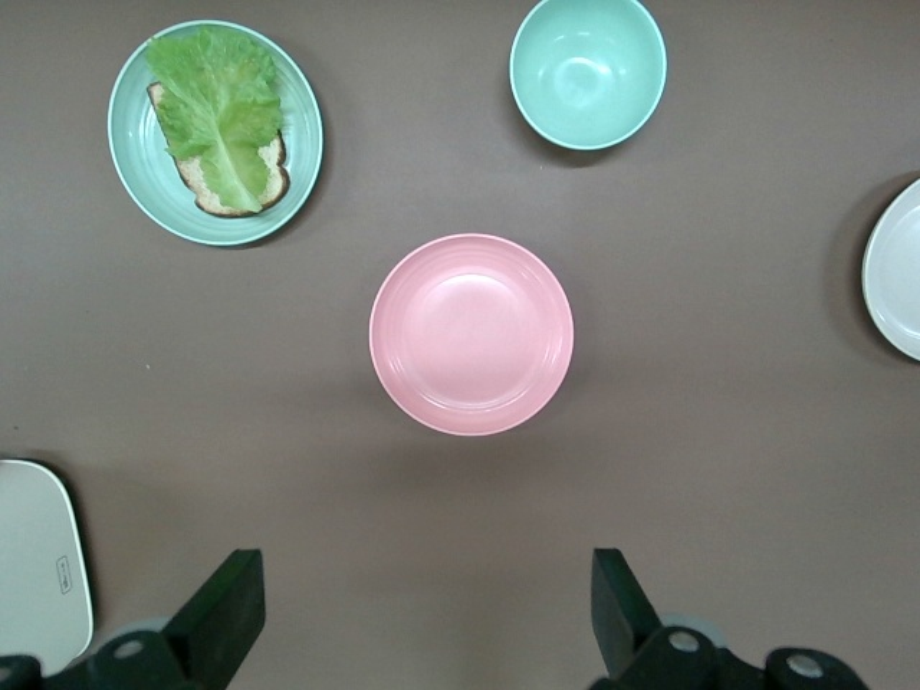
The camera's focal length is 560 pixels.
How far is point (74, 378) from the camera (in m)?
0.574
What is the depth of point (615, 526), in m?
0.594
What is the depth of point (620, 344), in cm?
56.4
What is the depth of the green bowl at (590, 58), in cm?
49.0
